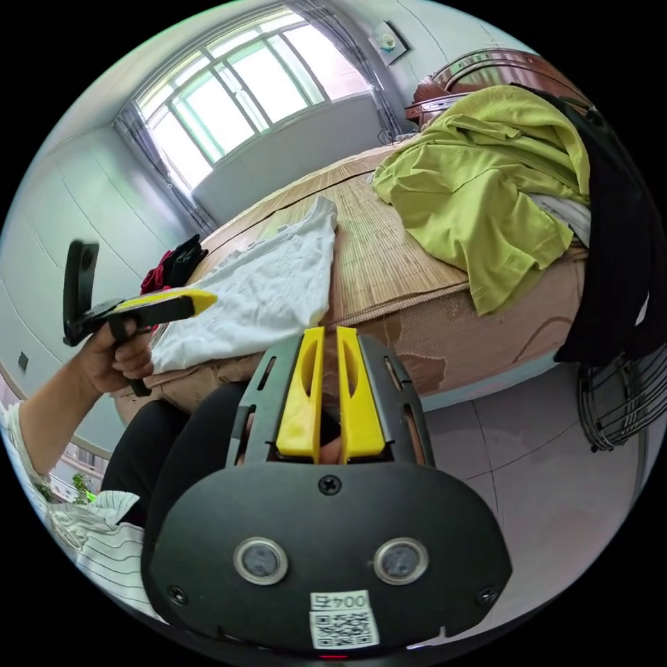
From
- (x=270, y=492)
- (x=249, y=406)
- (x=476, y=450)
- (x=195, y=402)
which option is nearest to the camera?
(x=270, y=492)

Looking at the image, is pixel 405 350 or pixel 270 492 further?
pixel 405 350

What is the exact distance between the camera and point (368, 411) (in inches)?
2.82

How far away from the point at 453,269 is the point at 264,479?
0.811 ft

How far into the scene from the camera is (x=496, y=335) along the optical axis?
0.635 feet

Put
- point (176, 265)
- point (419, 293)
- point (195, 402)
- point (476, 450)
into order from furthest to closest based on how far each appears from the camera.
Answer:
1. point (176, 265)
2. point (476, 450)
3. point (195, 402)
4. point (419, 293)

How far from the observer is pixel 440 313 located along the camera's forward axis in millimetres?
192

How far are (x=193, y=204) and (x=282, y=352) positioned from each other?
328.3cm

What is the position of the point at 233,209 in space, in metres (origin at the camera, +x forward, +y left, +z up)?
(2.096, 1.392, 1.798)

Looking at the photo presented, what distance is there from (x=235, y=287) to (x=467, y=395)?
497mm

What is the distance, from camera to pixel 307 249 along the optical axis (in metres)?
0.327

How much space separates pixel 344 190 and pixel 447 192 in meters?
0.479

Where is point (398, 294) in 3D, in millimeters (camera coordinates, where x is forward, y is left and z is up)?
(206, -72, 51)

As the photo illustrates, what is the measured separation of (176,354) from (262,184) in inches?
102.27

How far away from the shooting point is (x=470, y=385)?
9.93 inches

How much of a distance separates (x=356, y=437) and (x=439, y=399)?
27.0 centimetres

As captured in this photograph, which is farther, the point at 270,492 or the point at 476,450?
the point at 476,450

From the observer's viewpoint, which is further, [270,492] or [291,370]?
[291,370]

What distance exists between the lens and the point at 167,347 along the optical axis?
0.384 meters

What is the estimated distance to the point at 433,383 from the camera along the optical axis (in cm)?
24.6

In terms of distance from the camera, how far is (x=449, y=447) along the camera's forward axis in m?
0.522

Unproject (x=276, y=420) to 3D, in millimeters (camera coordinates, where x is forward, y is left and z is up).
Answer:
(67, 22, -30)

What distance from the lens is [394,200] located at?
0.262 metres
